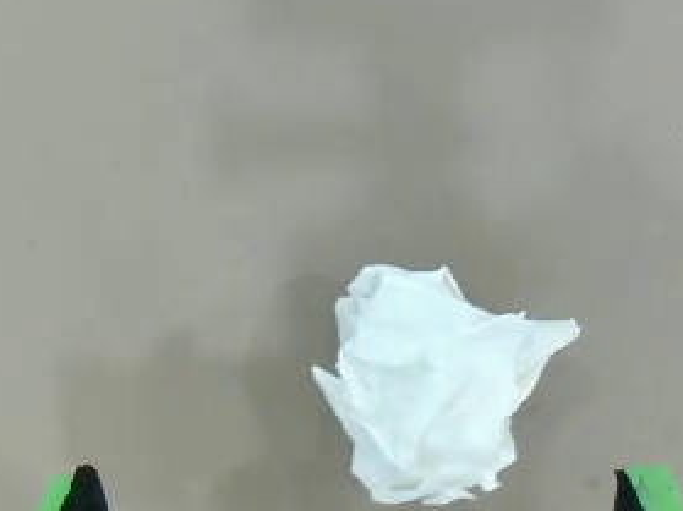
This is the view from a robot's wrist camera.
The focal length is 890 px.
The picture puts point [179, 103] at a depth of 199 mm.
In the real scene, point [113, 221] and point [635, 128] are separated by 122 mm, point to point.
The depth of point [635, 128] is 195 mm.
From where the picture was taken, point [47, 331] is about 208 mm away.
